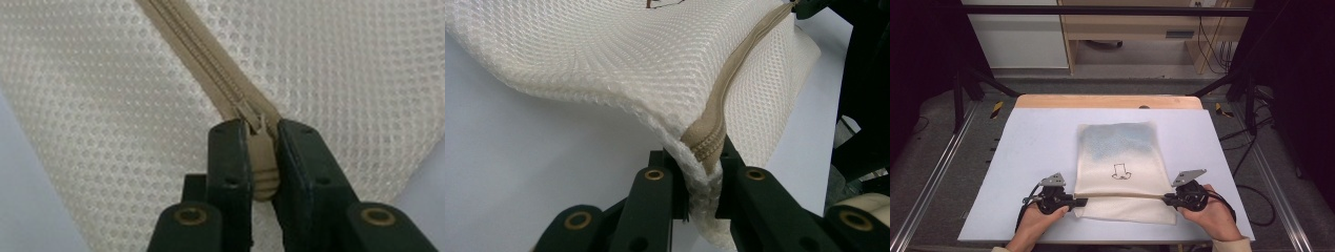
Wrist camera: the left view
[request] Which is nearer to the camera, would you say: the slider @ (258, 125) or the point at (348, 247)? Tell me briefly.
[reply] The point at (348, 247), it seems.
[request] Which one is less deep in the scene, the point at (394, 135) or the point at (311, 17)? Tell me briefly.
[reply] Should be the point at (394, 135).
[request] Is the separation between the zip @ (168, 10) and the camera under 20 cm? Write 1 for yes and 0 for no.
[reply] 1
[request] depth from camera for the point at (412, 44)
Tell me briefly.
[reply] Somewhere near 13.8 cm.
